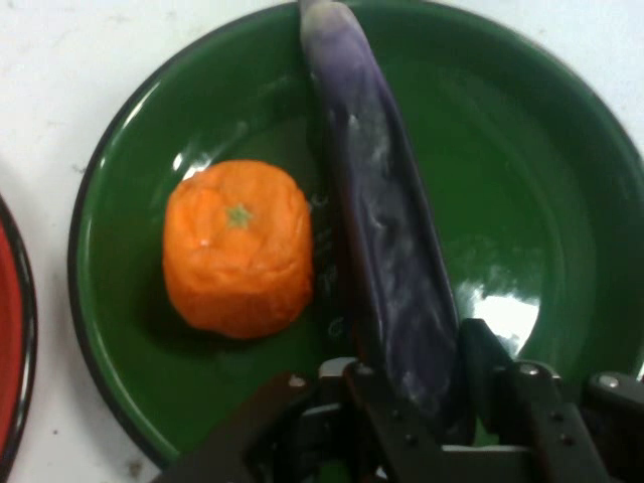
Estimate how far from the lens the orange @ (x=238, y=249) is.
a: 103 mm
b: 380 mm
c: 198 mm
c: 198 mm
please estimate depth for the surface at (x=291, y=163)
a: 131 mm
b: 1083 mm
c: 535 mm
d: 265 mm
d: 265 mm
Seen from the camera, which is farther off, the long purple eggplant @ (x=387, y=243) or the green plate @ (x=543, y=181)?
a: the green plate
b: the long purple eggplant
a: the green plate
